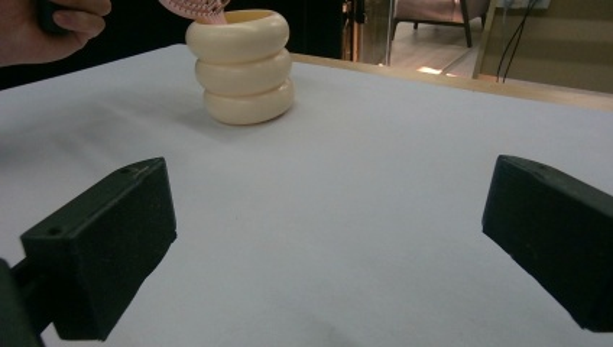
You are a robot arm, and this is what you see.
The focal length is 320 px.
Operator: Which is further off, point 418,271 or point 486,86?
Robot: point 486,86
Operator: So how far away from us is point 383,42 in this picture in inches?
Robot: 75.0 inches
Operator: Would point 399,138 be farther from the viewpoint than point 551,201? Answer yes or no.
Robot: yes
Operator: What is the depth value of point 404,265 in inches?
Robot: 6.9 inches
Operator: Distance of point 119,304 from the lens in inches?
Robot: 2.7 inches
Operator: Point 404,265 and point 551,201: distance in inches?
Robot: 4.9 inches
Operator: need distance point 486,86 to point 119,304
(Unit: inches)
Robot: 19.0 inches
